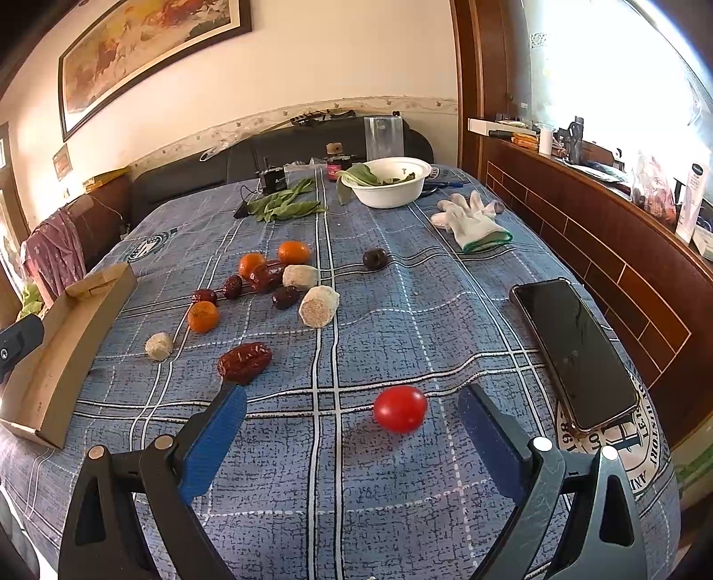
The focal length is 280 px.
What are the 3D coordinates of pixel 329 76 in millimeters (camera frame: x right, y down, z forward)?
(-125, -1297, 1129)

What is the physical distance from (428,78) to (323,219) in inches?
57.58

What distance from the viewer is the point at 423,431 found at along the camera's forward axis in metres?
0.156

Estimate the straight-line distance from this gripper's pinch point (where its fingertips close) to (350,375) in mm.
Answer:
66

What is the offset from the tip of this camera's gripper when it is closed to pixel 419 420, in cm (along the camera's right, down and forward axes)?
(3.8, 2.9, 1.8)

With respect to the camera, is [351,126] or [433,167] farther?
[351,126]

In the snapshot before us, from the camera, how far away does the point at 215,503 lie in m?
0.122

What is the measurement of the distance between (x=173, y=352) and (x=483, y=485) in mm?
278

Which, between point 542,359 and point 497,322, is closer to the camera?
point 542,359

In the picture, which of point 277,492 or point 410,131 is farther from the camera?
point 410,131

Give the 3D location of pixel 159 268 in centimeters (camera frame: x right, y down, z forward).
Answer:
(-31.0, -6.4, 35.8)

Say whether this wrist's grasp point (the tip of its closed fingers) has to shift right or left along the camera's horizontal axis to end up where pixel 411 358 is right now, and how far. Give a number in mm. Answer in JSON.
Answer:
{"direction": "right", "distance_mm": 44}

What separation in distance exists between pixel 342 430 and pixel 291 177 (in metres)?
0.634

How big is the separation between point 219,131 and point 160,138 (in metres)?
0.481

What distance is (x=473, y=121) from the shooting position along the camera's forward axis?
2.701ft

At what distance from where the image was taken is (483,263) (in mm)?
289

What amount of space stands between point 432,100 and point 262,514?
5.840 feet

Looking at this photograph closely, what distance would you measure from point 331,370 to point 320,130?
1377 mm

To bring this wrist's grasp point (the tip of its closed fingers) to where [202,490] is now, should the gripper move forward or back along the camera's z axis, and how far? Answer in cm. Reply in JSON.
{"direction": "back", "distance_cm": 6.7}

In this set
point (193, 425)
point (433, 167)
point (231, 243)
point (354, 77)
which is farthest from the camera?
point (354, 77)

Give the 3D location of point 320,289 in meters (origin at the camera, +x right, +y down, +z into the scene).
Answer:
(-0.027, -0.015, 0.229)

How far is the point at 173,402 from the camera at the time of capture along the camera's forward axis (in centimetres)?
18.1

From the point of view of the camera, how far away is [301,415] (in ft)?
0.563

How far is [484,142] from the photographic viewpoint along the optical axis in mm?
888

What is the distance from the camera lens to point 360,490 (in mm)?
130

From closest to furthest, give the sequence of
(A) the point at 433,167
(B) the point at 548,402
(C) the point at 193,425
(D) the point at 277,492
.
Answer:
(C) the point at 193,425 → (D) the point at 277,492 → (B) the point at 548,402 → (A) the point at 433,167

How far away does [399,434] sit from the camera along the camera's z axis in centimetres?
15.6
